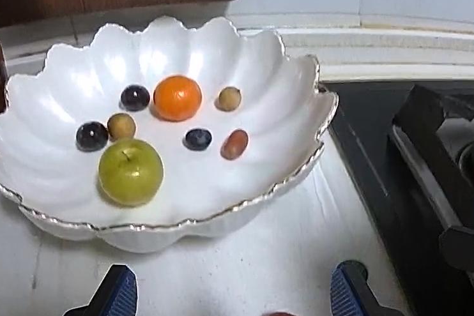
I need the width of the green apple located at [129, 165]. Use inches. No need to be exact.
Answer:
Roughly 2 in.
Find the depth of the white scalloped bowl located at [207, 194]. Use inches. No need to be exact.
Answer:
Roughly 12 in.
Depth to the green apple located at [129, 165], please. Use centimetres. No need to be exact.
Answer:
Roughly 26 cm.
